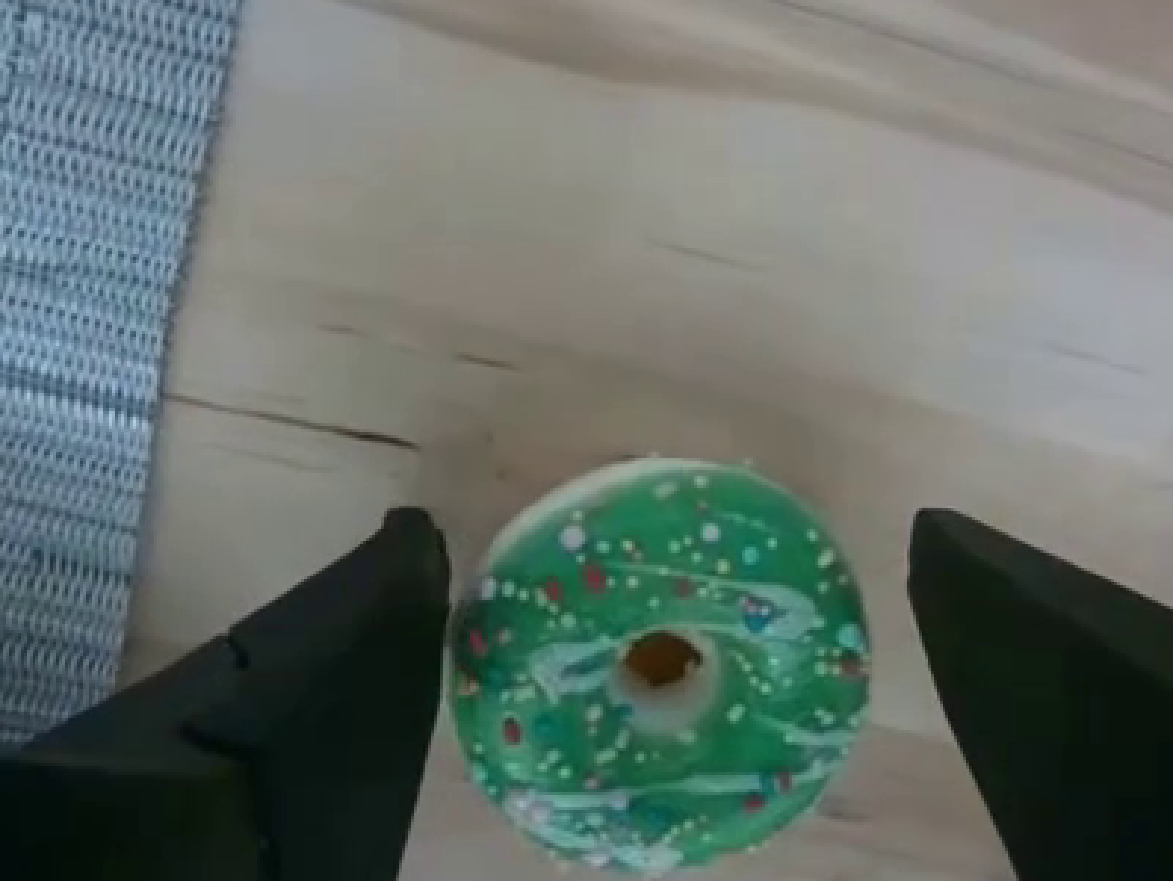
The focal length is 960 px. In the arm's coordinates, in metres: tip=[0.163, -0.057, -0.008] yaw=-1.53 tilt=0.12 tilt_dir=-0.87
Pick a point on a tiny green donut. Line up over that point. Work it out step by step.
Tiny green donut: at (657, 625)
Spot straight below the gripper: (683, 544)
Error right in the image ≈ -0.004 m
Error up in the image ≈ -0.005 m
Image right, in the arm's axes = (cos(yaw), sin(yaw)) = (cos(-1.53), sin(-1.53)) = (0.041, -0.999)
Image up, in the arm's axes = (-sin(yaw), cos(yaw)) = (0.999, 0.041)
Move = error right × image right + error up × image up = -0.004 × (0.041, -0.999) + (-0.005) × (0.999, 0.041) = (-0.005, 0.004) m
Target = tip + move = (0.163, -0.057) + (-0.005, 0.004) = (0.158, -0.053) m
Distance to move = √((-0.005)² + 0.004²) = 0.006 m
Lined up before moving (within 0.02 m)? 0.006 < 0.02, so yes
